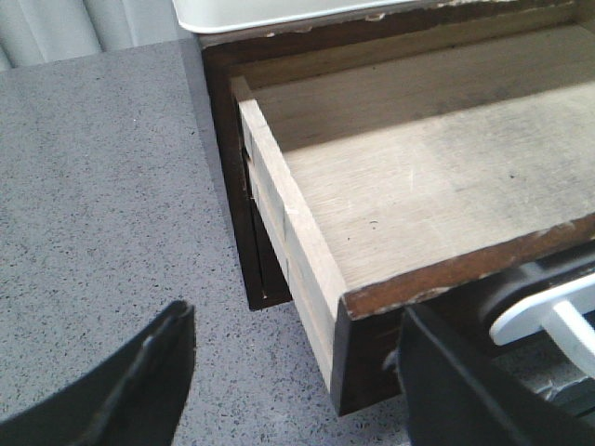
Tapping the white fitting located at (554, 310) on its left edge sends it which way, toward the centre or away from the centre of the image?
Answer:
away from the centre
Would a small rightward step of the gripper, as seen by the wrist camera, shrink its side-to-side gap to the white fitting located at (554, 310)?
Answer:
yes
